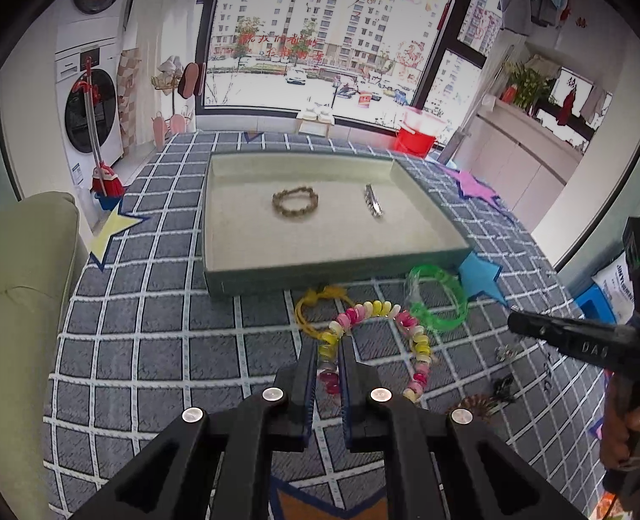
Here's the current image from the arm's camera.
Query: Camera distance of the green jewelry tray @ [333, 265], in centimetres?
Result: about 21.2 centimetres
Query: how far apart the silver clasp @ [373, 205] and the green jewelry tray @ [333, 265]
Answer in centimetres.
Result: about 15.2 centimetres
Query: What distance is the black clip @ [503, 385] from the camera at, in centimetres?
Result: about 17.4 centimetres
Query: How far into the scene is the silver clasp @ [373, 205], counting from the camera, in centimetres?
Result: about 33.0 centimetres
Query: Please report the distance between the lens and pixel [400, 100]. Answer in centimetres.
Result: about 182.8 centimetres
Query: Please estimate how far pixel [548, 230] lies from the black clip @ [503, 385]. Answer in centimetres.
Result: about 148.3 centimetres
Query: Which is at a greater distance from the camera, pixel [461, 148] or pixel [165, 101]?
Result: pixel [461, 148]
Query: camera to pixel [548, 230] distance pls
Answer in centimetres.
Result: about 106.6 centimetres
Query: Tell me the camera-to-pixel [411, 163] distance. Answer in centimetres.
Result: about 49.9 centimetres
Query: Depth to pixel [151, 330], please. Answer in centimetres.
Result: about 16.8 centimetres
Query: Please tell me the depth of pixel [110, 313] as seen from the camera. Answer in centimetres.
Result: about 16.7 centimetres
